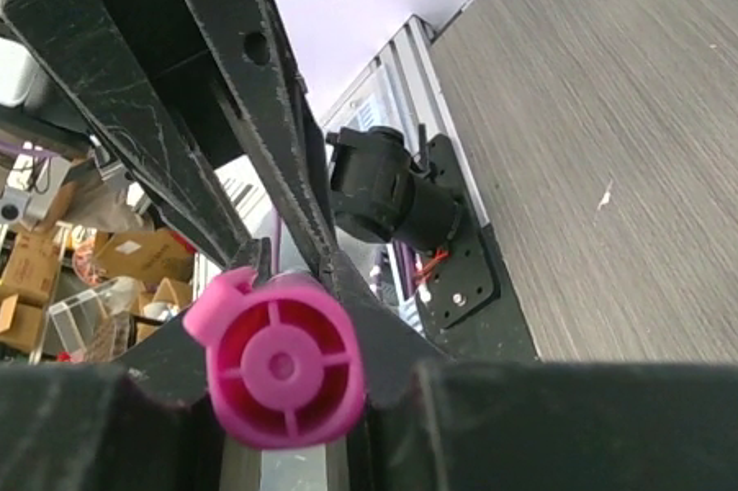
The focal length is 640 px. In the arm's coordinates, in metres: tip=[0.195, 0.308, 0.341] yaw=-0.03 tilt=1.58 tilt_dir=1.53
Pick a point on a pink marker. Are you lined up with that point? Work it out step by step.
Pink marker: at (283, 362)
Where the gripper would land if it went straight down: right of the image
Gap right in the image ≈ 0.048 m, ignoring height (the point only appears left of the landing spot because of the viewpoint)
Gap up in the image ≈ -0.053 m
Image right, in the arm's axes = (cos(yaw), sin(yaw)) = (cos(-0.03), sin(-0.03)) = (1.000, -0.030)
Image up, in the arm's axes = (-sin(yaw), cos(yaw)) = (0.030, 1.000)
Move = gap right × image right + gap up × image up = 0.048 × (1.000, -0.030) + (-0.053) × (0.030, 1.000) = (0.046, -0.054) m
New position = tip + move = (0.195, 0.308) + (0.046, -0.054) = (0.241, 0.254) m
Length of the move = √(0.046² + (-0.054)²) = 0.071 m
Lined up (within 0.02 m)? 0.071 ≥ 0.02, so no
